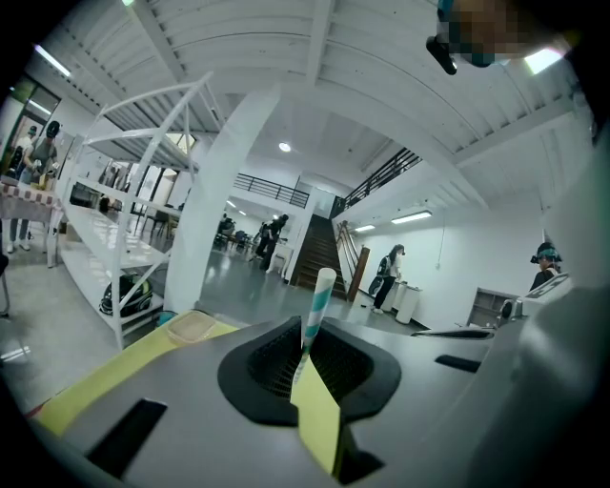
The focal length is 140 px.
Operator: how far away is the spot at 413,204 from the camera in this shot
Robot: 281.2 cm.
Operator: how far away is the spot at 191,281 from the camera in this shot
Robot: 100.0 cm.
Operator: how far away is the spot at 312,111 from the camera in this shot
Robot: 377.9 cm.
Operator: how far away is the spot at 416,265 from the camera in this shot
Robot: 285.6 cm.
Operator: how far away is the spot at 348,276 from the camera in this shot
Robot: 377.9 cm.
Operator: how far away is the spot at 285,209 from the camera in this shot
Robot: 666.4 cm.
